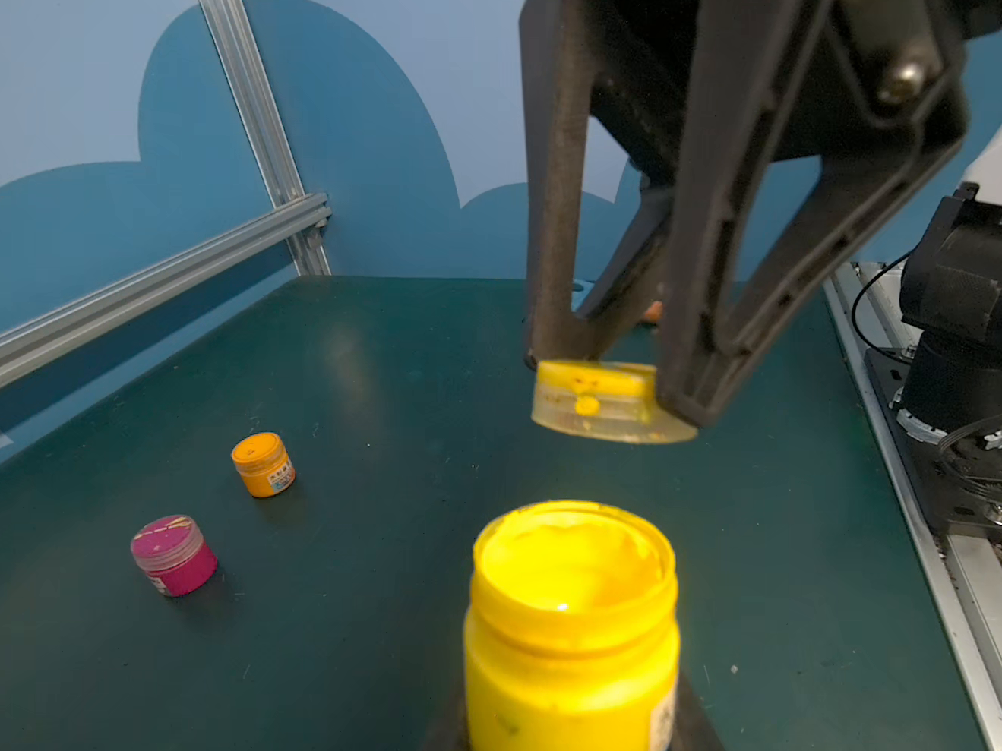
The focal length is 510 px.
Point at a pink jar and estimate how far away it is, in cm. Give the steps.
Position in the image: (172, 554)
Endpoints: (154, 522), (193, 590)
Size in the image = √((193 − 154)² + (590 − 522)²) = 78 px
Actual size ≈ 4.3 cm
Depth = focal length × actual size ÷ size in the image = 510 × 4.3 ÷ 78 = 28.1 cm
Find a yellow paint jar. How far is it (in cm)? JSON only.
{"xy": [573, 640], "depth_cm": 6.0}
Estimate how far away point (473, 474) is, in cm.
36.9
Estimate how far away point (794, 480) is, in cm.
34.6
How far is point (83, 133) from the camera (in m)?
0.486
